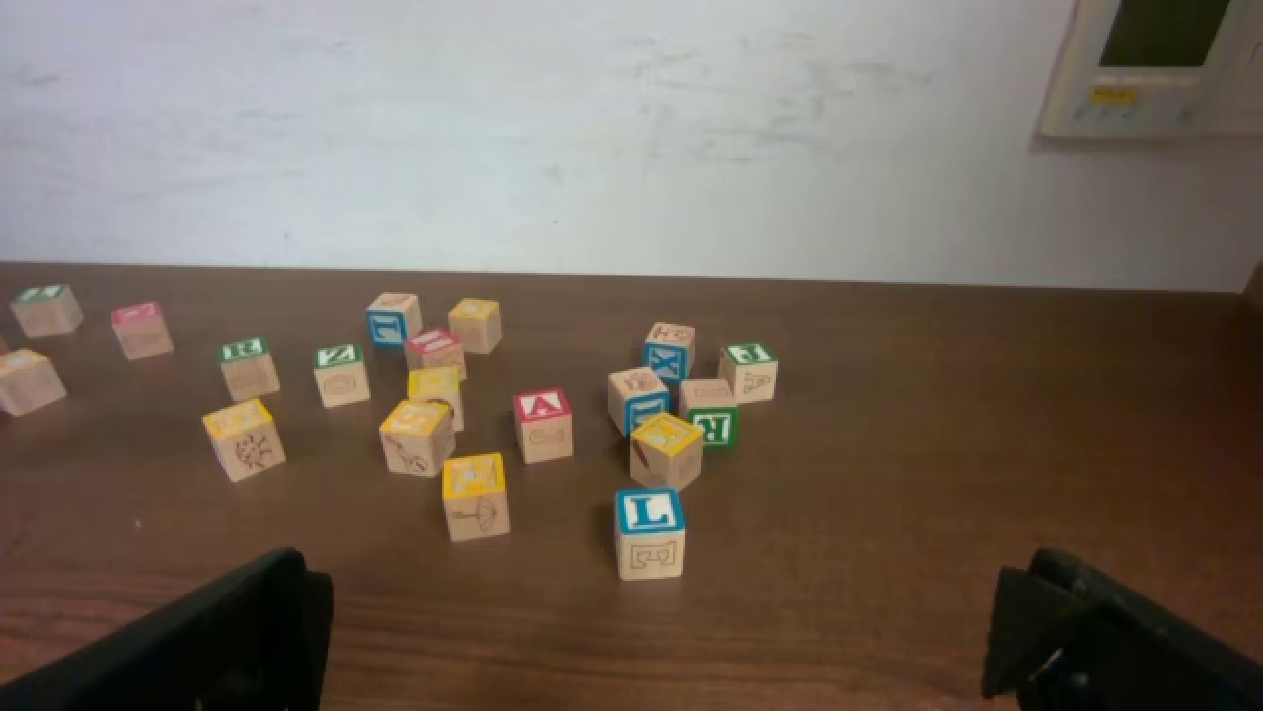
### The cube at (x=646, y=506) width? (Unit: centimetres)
3 cm.

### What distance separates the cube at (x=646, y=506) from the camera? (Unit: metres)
0.30 m.

